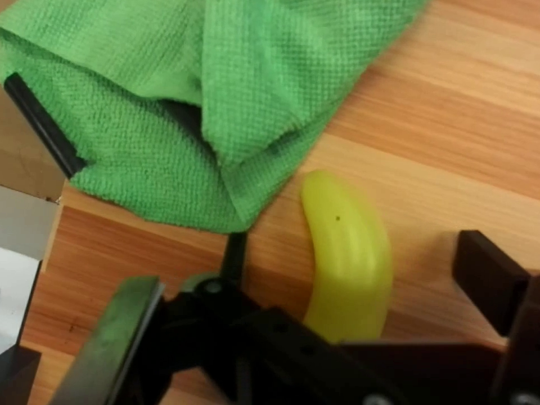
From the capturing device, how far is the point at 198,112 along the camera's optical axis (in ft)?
0.513

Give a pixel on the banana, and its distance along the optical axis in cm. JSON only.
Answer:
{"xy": [351, 253], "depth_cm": 15.9}

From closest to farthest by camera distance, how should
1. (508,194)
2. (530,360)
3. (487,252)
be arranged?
(530,360) < (487,252) < (508,194)

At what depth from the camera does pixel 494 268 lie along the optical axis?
5.22 inches

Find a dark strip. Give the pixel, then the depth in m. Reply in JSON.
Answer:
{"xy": [42, 125], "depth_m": 0.163}

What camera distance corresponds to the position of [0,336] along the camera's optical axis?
185 mm

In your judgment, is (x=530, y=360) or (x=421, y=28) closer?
(x=530, y=360)

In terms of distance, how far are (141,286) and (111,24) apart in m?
0.106

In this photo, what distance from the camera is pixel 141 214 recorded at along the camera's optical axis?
0.553ft

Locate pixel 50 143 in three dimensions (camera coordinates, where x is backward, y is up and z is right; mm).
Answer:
(-162, 23, -84)

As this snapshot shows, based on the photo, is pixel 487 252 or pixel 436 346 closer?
pixel 436 346

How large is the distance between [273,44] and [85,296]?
130 millimetres

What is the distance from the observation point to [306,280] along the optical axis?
0.566 ft

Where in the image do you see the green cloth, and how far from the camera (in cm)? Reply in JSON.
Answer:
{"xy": [151, 146], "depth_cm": 16.4}

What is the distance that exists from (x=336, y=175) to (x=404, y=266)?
4.7 centimetres

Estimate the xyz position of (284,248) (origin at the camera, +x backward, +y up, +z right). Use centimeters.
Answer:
(-17.2, -1.9, 0.6)

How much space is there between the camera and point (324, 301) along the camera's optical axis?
16.2 centimetres

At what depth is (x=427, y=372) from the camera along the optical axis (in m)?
0.085

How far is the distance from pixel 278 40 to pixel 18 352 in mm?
164

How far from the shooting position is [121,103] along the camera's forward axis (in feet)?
0.544
